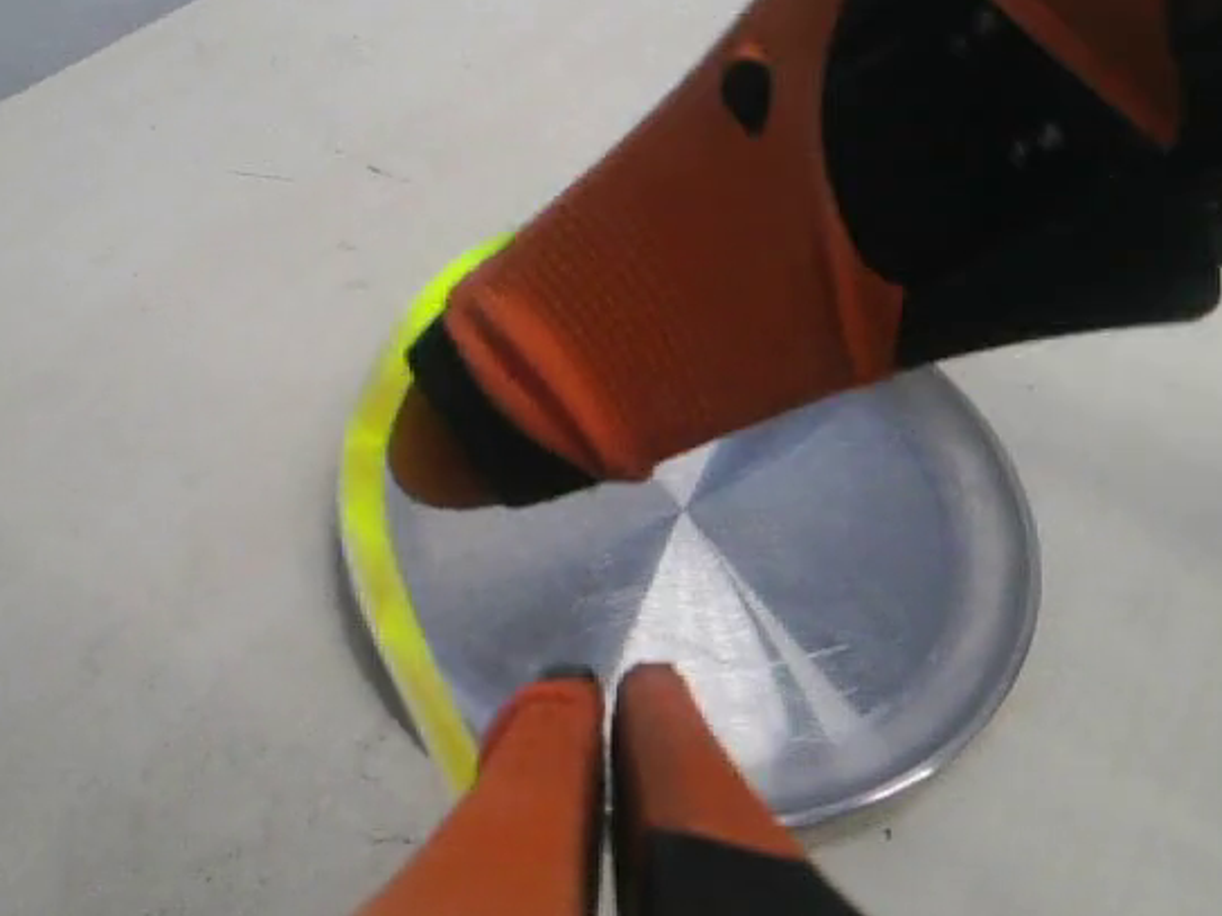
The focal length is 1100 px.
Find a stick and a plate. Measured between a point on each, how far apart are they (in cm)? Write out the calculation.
Stick: pixel (352, 491), depth: about 42.0 cm
Plate: pixel (901, 590), depth: about 42.1 cm
Difference in the image plane: about 21.2 cm
Depth difference = 42.1 - 42.0 = 0.1 cm
Straight-line distance = sqrt(difference in the image plane^2 + depth difference^2) = sqrt(21.2^2 + 0.1^2) = 21.2 cm
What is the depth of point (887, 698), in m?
0.390
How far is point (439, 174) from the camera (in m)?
0.561
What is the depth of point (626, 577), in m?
0.419
